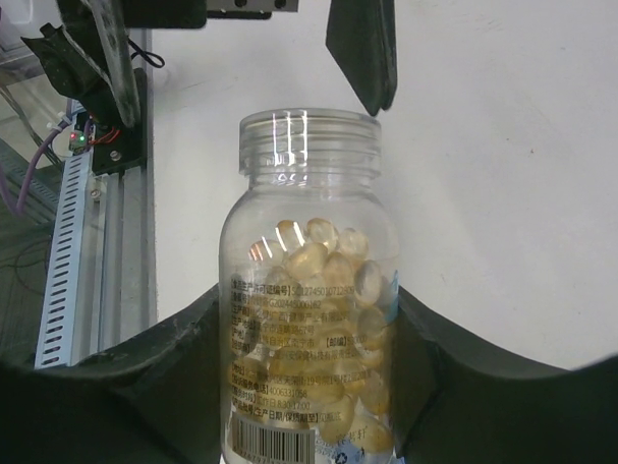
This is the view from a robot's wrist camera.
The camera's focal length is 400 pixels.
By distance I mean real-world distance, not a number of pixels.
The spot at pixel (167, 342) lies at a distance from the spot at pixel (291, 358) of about 1.1 inches.
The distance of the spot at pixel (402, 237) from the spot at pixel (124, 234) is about 12.0 inches.
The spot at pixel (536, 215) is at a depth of 14.6 inches.
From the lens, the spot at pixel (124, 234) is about 17.5 inches away.
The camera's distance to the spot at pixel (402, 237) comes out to 15.0 inches.
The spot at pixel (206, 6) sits 7.3 inches from the camera.
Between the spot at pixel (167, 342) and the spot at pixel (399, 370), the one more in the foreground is the spot at pixel (167, 342).
